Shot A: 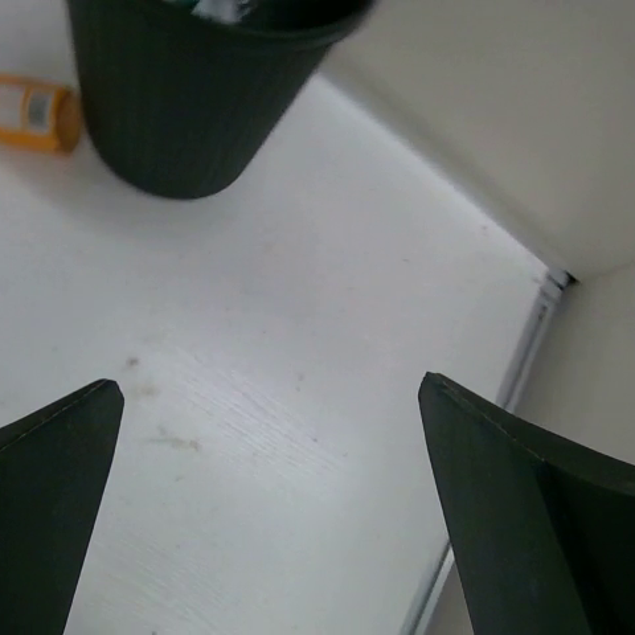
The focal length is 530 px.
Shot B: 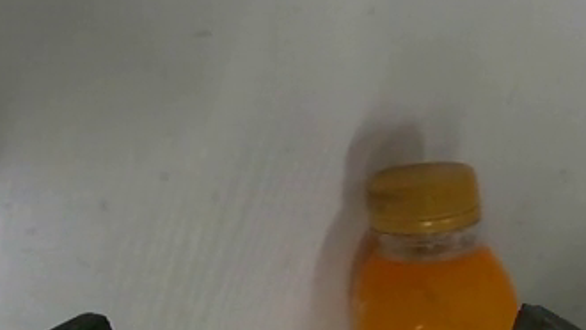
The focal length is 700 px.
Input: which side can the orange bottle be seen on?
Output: right
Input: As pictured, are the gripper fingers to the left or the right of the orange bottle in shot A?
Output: right
